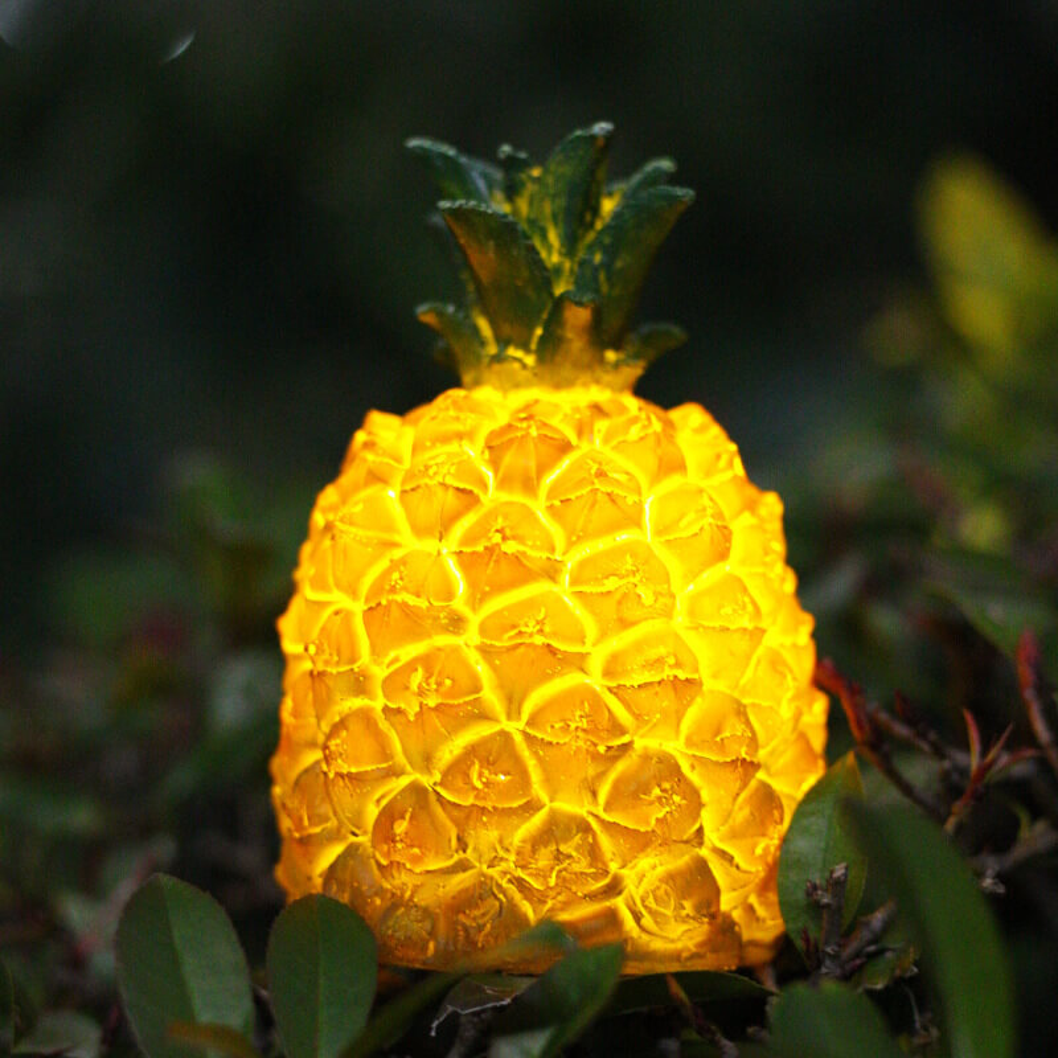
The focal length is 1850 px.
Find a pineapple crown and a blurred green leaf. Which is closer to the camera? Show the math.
Pineapple crown: at (550, 262), depth ≈ 27.7 cm
Blurred green leaf: at (821, 852), depth ≈ 24.9 cm
Comparison: 24.9 < 27.7
Closer to the camera: blurred green leaf
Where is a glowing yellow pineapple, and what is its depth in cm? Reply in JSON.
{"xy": [544, 615], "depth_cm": 25.0}
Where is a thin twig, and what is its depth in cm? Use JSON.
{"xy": [833, 922], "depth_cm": 23.9}
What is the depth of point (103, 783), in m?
0.361
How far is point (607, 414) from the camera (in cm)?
26.6
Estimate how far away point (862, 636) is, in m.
0.334
